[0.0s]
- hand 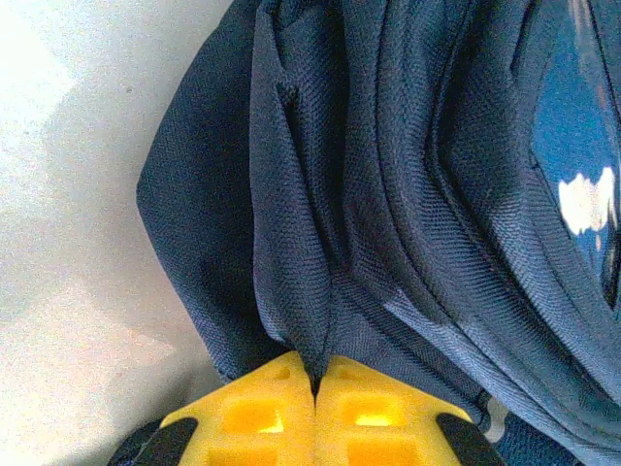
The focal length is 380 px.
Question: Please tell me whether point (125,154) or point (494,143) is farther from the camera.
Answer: Point (125,154)

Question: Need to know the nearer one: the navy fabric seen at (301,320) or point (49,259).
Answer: The navy fabric seen at (301,320)

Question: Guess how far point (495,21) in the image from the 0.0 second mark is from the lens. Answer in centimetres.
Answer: 9.6cm

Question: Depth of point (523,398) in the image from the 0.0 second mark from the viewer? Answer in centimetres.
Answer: 10.9cm

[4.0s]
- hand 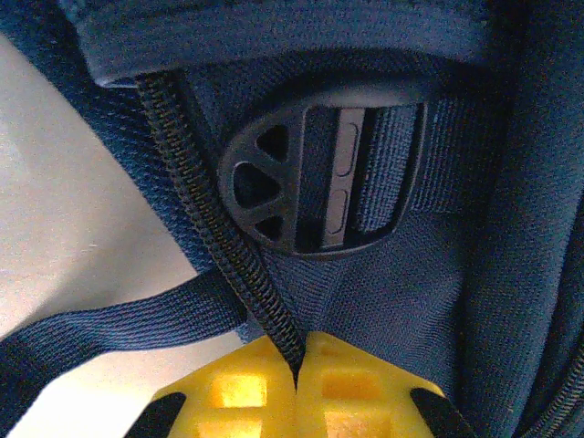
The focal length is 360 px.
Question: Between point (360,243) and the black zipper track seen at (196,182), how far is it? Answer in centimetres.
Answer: 4.2cm

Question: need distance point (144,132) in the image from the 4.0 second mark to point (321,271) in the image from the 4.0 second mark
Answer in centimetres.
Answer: 5.4cm

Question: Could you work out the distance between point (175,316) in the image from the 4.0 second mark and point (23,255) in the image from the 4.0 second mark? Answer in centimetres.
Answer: 4.3cm

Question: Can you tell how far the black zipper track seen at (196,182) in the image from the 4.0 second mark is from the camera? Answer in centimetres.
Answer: 7.3cm

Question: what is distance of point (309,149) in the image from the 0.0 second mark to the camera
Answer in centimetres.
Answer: 8.7cm

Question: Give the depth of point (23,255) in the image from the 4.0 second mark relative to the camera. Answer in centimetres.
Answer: 9.4cm

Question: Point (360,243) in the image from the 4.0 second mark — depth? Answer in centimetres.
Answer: 8.9cm

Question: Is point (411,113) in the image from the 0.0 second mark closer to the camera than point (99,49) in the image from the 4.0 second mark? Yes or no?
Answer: No

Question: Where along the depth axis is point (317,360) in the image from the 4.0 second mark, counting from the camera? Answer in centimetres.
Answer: 7.5cm

